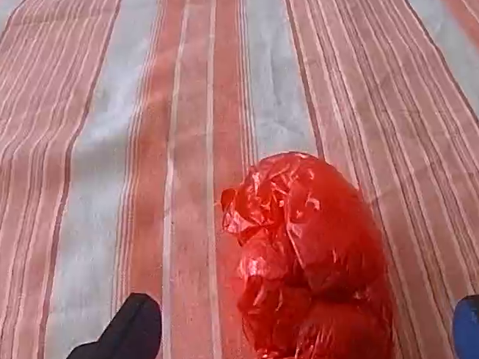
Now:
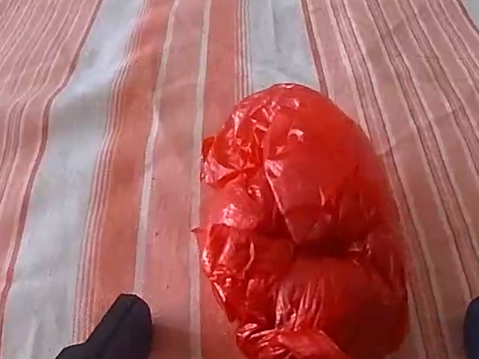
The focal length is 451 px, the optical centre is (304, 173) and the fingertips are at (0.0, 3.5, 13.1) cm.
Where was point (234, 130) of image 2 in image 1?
[254, 188]
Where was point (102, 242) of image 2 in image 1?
[130, 281]
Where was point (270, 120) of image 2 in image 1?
[289, 186]
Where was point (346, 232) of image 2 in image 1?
[351, 284]
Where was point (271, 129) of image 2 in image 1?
[291, 194]
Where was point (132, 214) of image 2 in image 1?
[155, 255]
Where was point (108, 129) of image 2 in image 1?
[127, 175]
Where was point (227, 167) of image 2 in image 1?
[248, 221]
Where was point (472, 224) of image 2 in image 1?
[444, 267]
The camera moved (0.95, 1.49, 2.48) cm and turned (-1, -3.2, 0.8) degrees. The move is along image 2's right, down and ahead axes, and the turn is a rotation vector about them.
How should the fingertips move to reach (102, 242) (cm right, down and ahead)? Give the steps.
In image 1: (130, 281)
Lens distortion: large, but it has little effect on this depth
With the camera's turn undone = (130, 281) rotated by (1, 3.2, -0.8) degrees = (160, 273)
Disparity in x = 160 − 102 = 58 px
Pixels from centre = 160 − 304 = -144 px
Depth = (focal length × move right − pixels from centre × move ahead) / disparity = (451 × 0.95 − (-144) × 2.48) / 58 = (428.45 − (-357.12)) / 58 = 785.57 / 58 = 13.5 cm
Right of the camera ≈ -6.6 cm
Down from the camera ≈ 2.3 cm
Offset = (right, down, depth) − fingertips = (-6.6, 2.3, 13.5) − (0.0, 3.5, 13.1) = (-6.6, -1.2, 0.4) cm
Between the fingers? no
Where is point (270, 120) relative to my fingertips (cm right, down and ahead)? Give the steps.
In image 1: (289, 186)
Lens distortion: small
With the camera's turn undone = (289, 186) rotated by (1, 3.2, -0.8) degrees = (314, 178)
Disparity in y = 178 − 120 = 58 px
Pixels from centre = 178 − 173 = 5 px
Depth = (focal length × move down − pixels from centre × move ahead) / disparity = (451 × 1.49 − 5 × 2.48) / 58 = (671.99 − 12.4) / 58 = 659.59 / 58 = 11.4 cm
Right of the camera = (x − centre x) × depth / focal length = (270 − 304) × 11.4 / 451 = -0.9 cm
Down from the camera = (y − centre y) × depth / focal length = (120 − 173) × 11.4 / 451 = -1.3 cm
Offset = (right, down, depth) − fingertips = (-0.9, -1.3, 11.4) − (0.0, 3.5, 13.1) = (-0.9, -4.8, -1.7) cm
Between the fingers? no
